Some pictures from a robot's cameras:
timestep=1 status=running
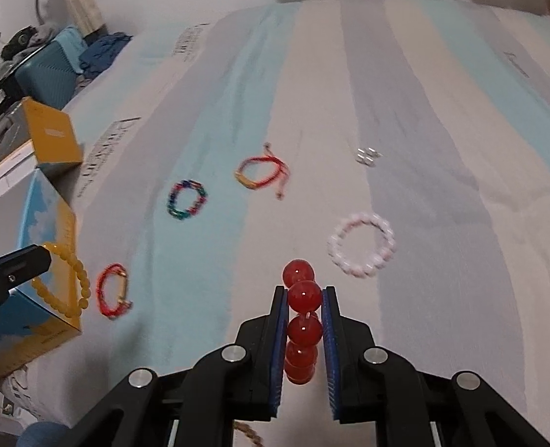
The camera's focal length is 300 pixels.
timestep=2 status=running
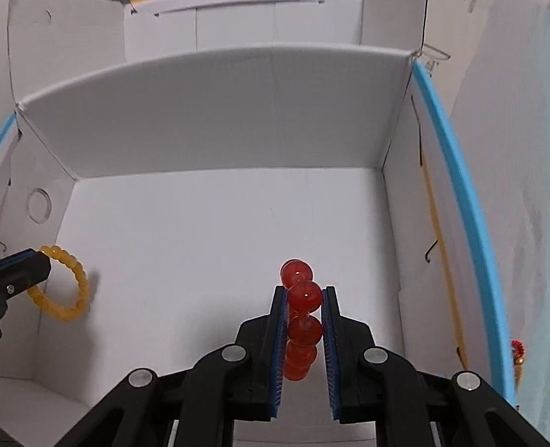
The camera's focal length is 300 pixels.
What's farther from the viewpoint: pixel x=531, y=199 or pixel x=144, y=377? Pixel x=531, y=199 is further.
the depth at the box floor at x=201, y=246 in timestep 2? About 24.0 cm from the camera.
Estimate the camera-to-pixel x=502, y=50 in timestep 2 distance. Roughly 38.3 cm.
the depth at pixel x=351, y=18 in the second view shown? 32.7 cm.
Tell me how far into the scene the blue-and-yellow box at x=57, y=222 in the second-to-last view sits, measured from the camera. Roughly 37.1 cm from the viewpoint.
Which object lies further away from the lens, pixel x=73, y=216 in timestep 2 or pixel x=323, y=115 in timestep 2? Pixel x=73, y=216 in timestep 2 is farther.
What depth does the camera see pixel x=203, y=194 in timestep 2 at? About 26.2 cm.
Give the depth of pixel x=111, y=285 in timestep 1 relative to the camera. Estimated at 33.9 cm.
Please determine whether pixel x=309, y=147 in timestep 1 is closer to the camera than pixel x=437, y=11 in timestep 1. Yes
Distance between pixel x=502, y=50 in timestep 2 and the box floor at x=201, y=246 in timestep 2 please Just about 61.9 cm.
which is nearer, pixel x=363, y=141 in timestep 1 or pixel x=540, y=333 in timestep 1 That's pixel x=540, y=333 in timestep 1.
